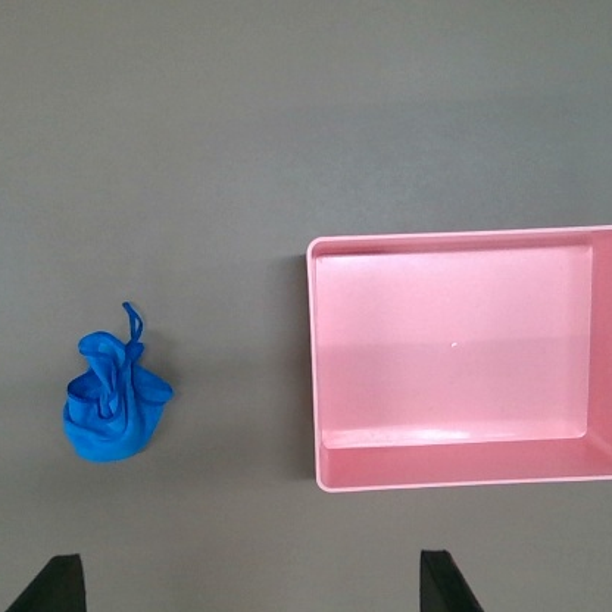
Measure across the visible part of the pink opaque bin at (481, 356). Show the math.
True size ≈ 25.2 cm
Edge pixels: (483, 233), (493, 482)
Size in pixels = √((493 − 483)² + (482 − 233)²) = 249 px
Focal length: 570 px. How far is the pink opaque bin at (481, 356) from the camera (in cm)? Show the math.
Distance = focal length × true size / size in pixels = 570 × 25.2 / 249 = 57.7 cm
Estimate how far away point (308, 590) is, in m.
0.661
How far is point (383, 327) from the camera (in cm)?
61.4
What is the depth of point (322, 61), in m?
0.570
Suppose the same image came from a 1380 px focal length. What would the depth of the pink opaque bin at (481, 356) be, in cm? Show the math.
Distance = focal length × true size / size in pixels = 1380 × 25.2 / 249 = 139.7 cm
